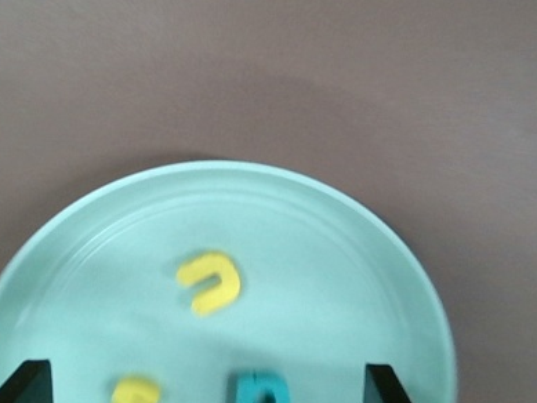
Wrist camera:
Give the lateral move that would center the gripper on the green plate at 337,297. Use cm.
Approximately 5 centimetres to the right.
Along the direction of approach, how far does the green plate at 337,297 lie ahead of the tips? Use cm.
That'd be 7 centimetres.
